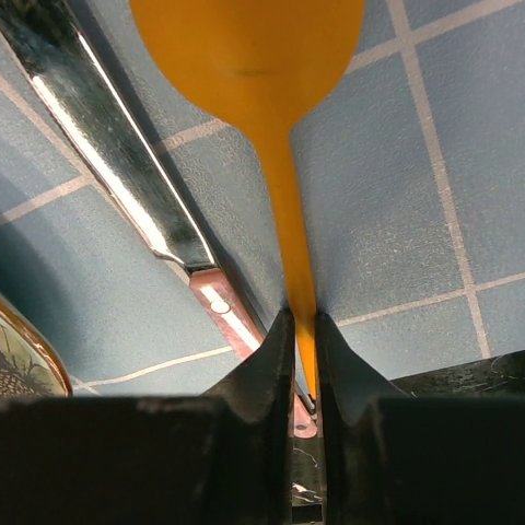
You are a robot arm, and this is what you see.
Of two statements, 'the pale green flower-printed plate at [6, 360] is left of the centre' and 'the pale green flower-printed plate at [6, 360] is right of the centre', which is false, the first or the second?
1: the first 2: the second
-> 2: the second
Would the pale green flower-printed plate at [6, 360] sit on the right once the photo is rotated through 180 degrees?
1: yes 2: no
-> 1: yes
